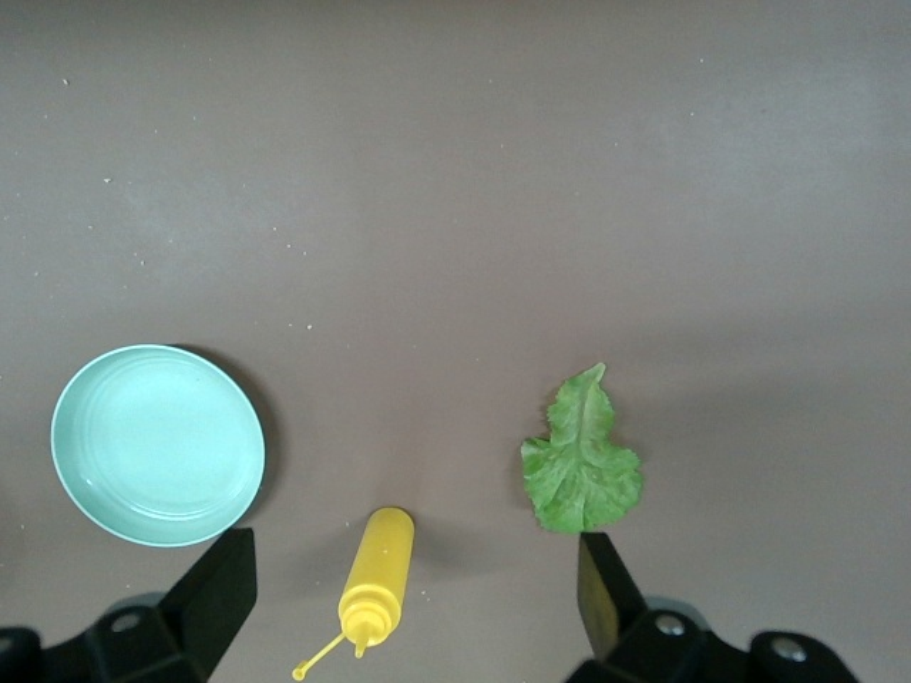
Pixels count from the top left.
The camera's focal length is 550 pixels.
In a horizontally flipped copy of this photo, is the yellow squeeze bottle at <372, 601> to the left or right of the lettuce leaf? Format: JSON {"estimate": "right"}
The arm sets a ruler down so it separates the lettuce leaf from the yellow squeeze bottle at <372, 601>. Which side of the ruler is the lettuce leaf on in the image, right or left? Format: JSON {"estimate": "right"}
